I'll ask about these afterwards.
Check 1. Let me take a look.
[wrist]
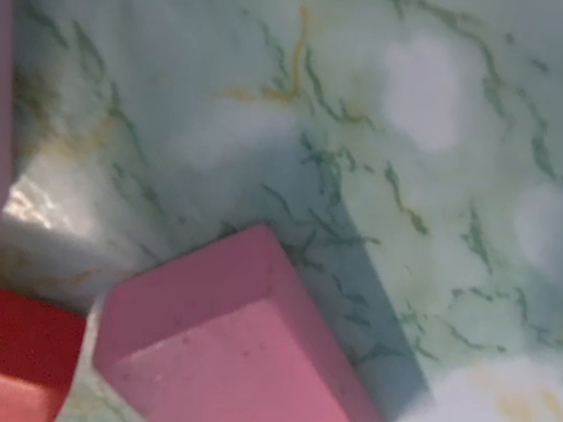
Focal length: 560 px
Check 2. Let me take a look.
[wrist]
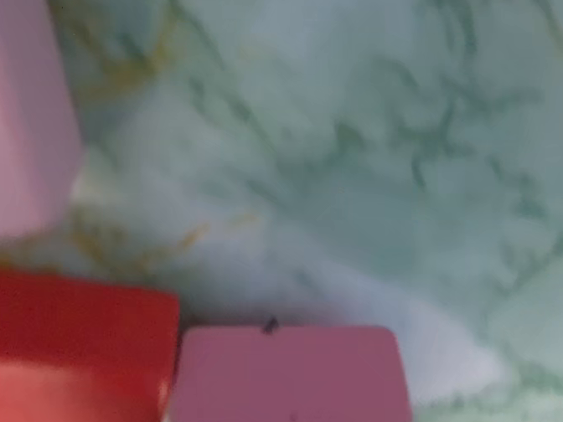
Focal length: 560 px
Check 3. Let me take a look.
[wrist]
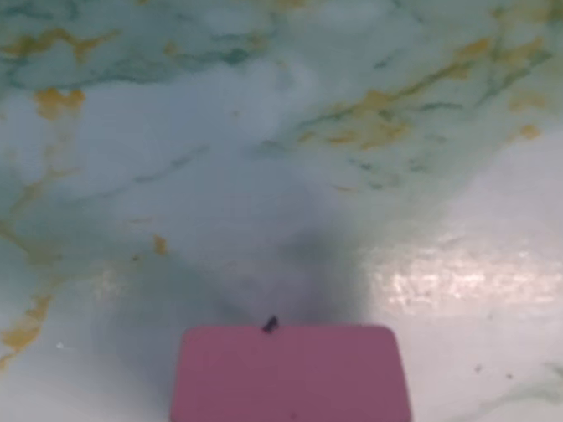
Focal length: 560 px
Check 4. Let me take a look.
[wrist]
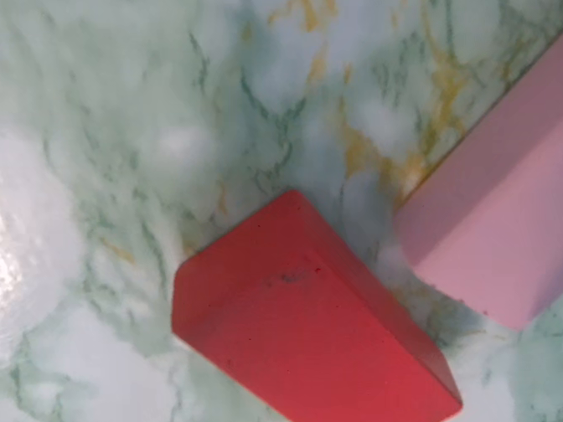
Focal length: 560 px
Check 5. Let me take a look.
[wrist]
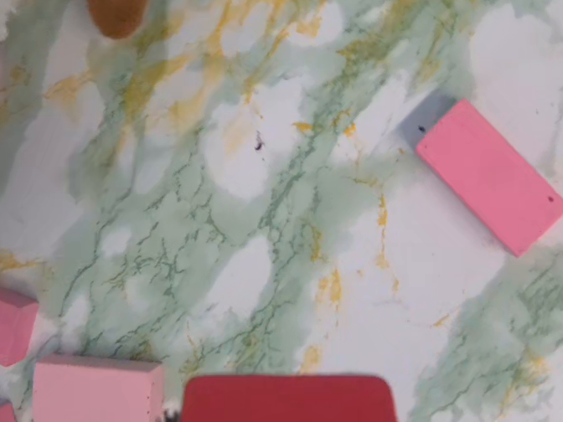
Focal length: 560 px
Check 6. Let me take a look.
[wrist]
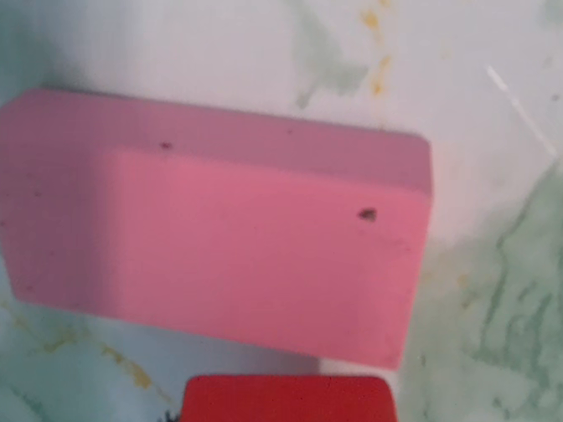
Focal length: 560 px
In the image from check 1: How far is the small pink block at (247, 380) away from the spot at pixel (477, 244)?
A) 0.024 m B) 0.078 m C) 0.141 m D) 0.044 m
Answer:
D
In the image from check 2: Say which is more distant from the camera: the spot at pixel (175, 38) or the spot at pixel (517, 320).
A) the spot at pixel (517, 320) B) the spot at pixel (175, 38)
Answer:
A
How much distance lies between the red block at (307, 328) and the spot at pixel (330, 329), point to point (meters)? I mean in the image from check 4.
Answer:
0.004 m
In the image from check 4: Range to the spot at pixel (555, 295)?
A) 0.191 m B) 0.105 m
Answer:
B
